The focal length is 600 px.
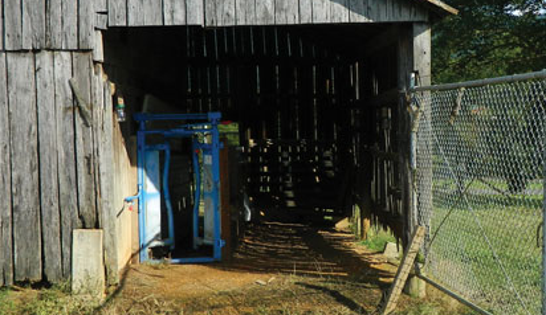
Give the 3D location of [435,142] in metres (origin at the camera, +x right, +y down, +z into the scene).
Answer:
(1.88, -0.18, 6.69)

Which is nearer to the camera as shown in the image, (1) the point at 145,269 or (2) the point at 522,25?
(1) the point at 145,269

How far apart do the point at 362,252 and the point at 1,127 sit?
5.37m

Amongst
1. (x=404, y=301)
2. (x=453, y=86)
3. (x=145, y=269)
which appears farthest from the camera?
(x=145, y=269)

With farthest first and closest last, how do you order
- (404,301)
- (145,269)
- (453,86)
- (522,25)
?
1. (522,25)
2. (145,269)
3. (404,301)
4. (453,86)

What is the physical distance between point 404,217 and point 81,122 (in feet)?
12.6

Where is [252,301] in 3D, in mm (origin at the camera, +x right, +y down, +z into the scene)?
(-207, 1604, 6754)

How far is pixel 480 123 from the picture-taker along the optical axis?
5508mm

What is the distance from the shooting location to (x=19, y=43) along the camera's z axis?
687 cm

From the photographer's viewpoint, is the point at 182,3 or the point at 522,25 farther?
the point at 522,25

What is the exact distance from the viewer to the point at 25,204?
701cm

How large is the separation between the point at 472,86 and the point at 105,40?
478cm

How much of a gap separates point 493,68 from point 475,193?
48.0 ft

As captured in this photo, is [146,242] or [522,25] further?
[522,25]

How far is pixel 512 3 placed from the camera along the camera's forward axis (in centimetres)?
1633

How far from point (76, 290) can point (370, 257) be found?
418 centimetres

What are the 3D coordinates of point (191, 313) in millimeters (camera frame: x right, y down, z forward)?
(-830, 1641, 6480)

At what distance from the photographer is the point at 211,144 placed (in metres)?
8.81

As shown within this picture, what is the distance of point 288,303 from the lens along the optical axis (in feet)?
21.6

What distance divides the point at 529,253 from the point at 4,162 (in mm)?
7838

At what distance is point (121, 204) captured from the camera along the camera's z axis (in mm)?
8201

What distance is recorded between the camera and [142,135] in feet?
29.9

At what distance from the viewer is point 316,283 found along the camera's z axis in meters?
7.38
